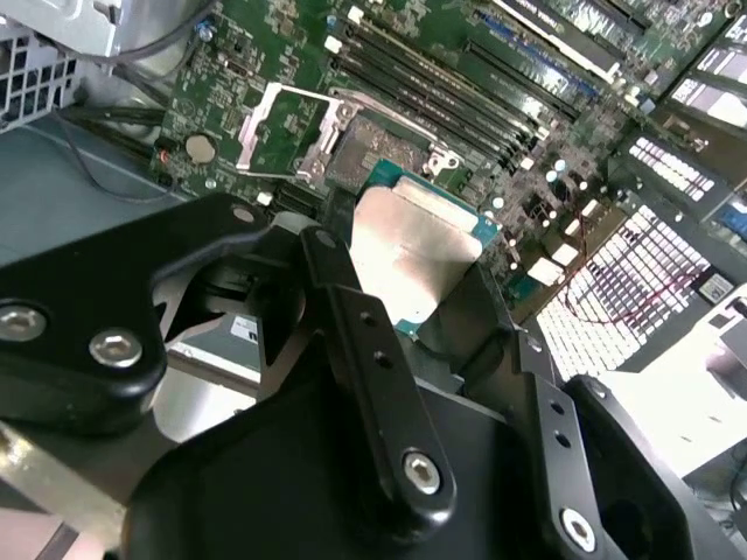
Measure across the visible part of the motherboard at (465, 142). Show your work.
True span ≈ 32.8 cm
Endpoints: (156, 142), (686, 142)
Apparent span = 686 − 156 = 530 px
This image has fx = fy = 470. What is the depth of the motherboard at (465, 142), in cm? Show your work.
Distance from the camera = focal length × true span ÷ apparent span = 470 × 32.8 ÷ 530 = 29.1 cm
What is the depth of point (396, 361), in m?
0.080
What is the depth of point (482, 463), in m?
0.078
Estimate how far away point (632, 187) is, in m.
0.321
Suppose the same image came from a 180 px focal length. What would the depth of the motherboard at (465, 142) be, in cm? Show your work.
Distance from the camera = focal length × true span ÷ apparent span = 180 × 32.8 ÷ 530 = 11.1 cm
